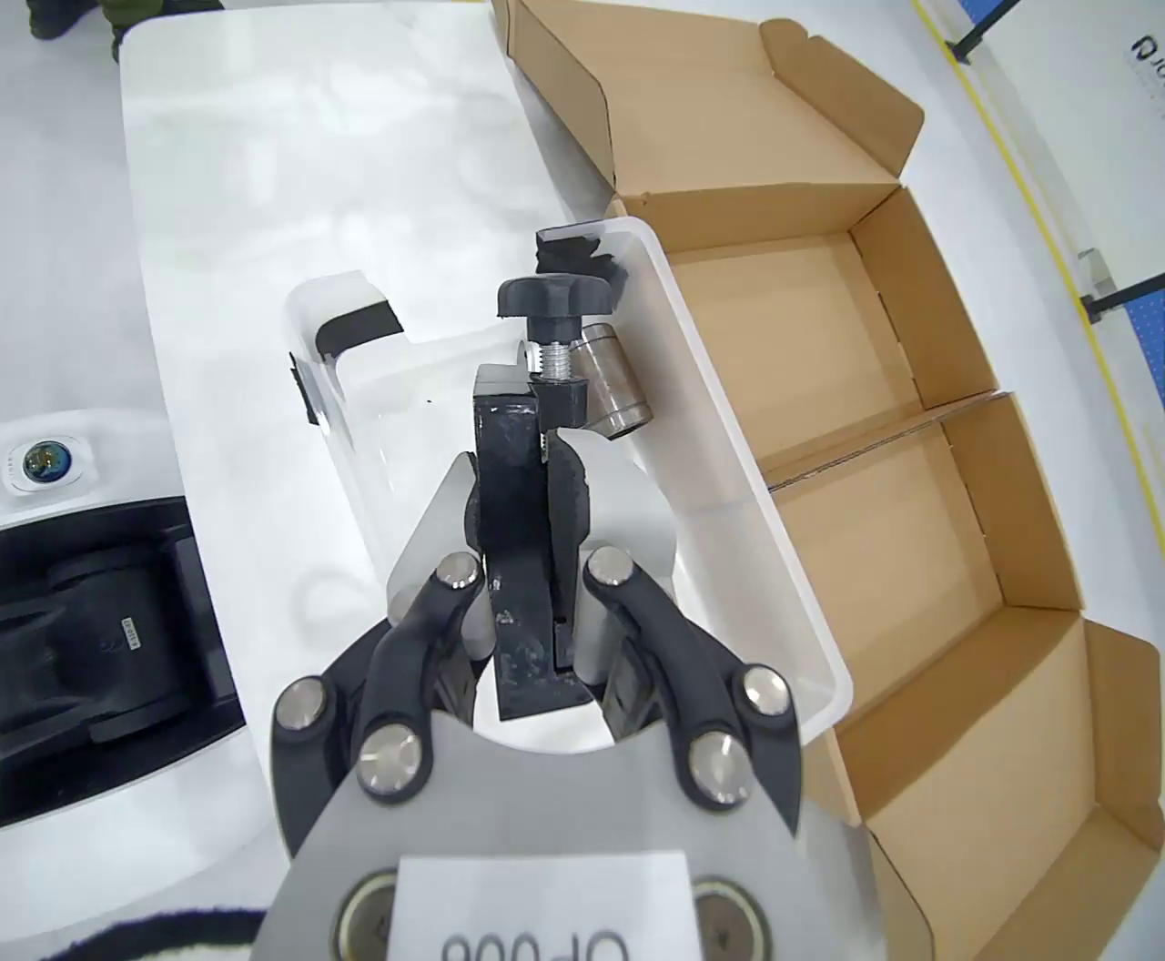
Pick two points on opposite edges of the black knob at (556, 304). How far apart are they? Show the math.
Physical size ≈ 1.9 cm
Edge pixels: (556, 274), (556, 340)
Size in pixels = 340 - 274 = 66 px
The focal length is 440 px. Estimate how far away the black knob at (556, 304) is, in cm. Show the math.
Depth = focal length * physical size / size in pixels = 440 * 1.9 / 66 = 12.7 cm
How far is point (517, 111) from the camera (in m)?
0.356
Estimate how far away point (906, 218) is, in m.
0.389
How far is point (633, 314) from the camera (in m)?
0.286
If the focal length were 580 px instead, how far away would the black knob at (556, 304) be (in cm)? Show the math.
Depth = focal length * physical size / size in pixels = 580 * 1.9 / 66 = 16.7 cm
